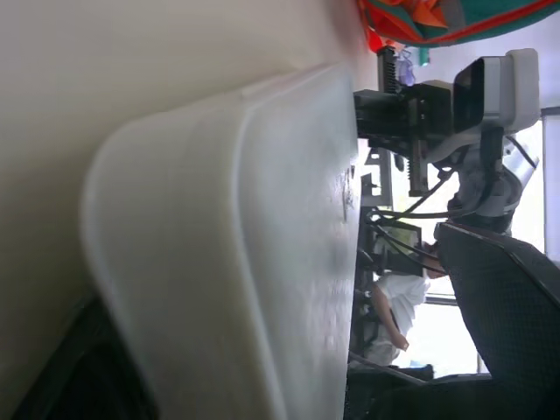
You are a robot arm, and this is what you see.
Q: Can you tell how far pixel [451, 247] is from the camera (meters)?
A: That's 0.095 meters.
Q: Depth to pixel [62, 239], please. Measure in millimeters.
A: The depth is 74 millimeters.
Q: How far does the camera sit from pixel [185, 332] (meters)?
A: 0.055 meters, roughly.
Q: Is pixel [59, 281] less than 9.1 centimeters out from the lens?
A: Yes
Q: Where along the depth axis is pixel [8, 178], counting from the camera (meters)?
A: About 0.067 meters.
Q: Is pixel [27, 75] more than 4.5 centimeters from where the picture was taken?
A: Yes
